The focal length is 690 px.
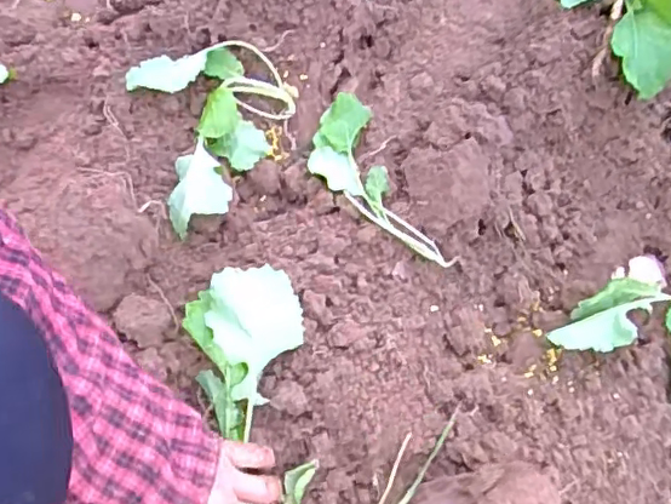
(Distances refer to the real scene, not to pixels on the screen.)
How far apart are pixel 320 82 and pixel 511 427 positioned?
1.124 feet

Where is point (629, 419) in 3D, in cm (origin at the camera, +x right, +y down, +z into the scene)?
(23.5, 13.4, 55.4)

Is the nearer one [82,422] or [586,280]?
[82,422]

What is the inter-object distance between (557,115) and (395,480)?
33.2cm

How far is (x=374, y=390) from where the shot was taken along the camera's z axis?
52.1 centimetres

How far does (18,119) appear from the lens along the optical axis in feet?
1.943

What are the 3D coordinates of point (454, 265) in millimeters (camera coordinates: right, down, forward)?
(101, 12, 589)

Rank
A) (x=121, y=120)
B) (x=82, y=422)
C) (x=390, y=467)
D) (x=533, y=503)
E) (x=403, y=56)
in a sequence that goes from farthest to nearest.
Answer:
(x=403, y=56) → (x=121, y=120) → (x=390, y=467) → (x=533, y=503) → (x=82, y=422)

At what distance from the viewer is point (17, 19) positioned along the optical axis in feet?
2.037

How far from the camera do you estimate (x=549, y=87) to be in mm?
586

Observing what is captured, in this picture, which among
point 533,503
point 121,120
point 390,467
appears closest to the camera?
point 533,503

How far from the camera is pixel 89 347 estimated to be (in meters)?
0.394

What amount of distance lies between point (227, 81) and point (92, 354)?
30.3 cm

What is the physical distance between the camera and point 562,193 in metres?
0.625

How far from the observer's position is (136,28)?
59.3cm

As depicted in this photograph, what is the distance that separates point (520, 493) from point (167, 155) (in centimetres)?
37.8

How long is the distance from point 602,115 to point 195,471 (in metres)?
0.453

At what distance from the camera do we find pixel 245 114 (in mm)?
625

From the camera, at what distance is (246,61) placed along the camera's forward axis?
63.0 centimetres

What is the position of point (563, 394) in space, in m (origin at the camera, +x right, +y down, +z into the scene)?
(0.187, 0.117, 0.569)

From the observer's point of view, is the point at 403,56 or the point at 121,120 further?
the point at 403,56

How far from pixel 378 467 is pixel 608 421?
19.0 cm
